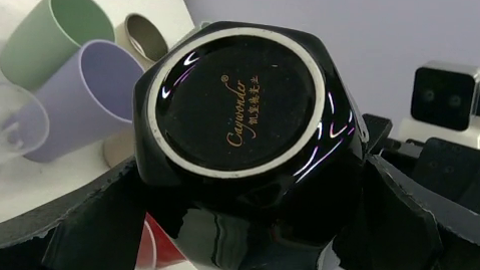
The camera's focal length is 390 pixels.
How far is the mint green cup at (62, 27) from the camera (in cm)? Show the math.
Actual size ≈ 11.5 cm
Endpoints: (0, 65), (98, 6)
Size in the image = √((98 − 0)² + (65 − 6)²) = 114 px
Depth = focal length × actual size / size in the image = 390 × 11.5 / 114 = 39.3 cm
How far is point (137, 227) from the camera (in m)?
0.13
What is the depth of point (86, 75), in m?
0.39
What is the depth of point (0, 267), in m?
0.07
